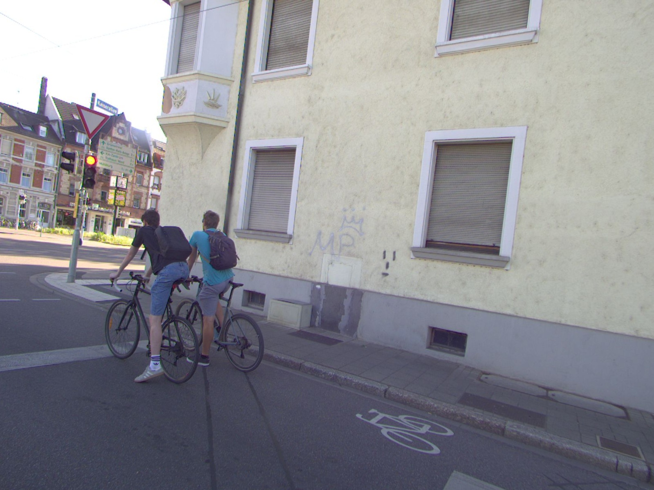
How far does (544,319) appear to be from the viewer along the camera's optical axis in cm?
587

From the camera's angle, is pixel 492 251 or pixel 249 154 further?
pixel 249 154

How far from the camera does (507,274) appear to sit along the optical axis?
6.13m

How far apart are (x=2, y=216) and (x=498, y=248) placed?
6036cm

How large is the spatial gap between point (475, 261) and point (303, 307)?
10.0 ft

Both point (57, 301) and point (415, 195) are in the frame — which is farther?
point (57, 301)

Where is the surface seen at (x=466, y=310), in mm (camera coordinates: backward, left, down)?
(-6321, -2178, 976)

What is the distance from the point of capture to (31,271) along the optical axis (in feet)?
37.1

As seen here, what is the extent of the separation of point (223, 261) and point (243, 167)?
4.50 meters

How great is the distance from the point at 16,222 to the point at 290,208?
169ft

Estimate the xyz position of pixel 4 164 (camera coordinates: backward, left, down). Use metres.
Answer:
(-48.38, 39.33, -9.49)

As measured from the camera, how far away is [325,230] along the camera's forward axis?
25.5ft

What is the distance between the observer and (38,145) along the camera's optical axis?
51422 mm

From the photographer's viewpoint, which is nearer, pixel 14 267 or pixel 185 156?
pixel 185 156

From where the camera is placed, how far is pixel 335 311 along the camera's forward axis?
24.4 ft

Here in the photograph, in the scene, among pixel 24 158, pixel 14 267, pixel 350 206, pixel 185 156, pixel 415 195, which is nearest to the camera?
pixel 415 195

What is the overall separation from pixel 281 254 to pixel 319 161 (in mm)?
1948

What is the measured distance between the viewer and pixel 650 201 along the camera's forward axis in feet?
17.8

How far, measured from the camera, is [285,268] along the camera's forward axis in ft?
26.8

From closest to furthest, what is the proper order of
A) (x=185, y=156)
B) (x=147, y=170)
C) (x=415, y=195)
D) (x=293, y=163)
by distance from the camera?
(x=415, y=195) < (x=293, y=163) < (x=185, y=156) < (x=147, y=170)

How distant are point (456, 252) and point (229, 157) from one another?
5468mm

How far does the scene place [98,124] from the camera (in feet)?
33.3

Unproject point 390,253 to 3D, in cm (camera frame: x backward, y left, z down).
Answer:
(-710, -110, 14)
